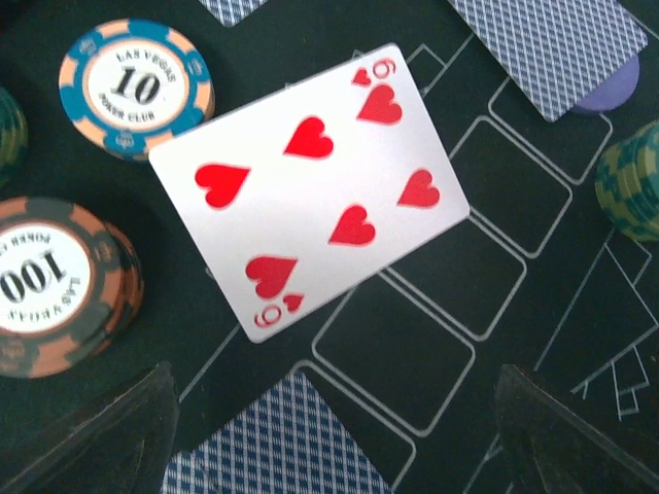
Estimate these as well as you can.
To widen the gripper's gap from the purple disc, is a move to the left or to the right needed? -> left
With the purple disc as reference, answer right or left: where is the blue diamond-backed card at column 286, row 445 in the image? -> left
Considering only the image's vertical axis, to reach the blue diamond-backed card, which way does the purple disc need to move? -> down
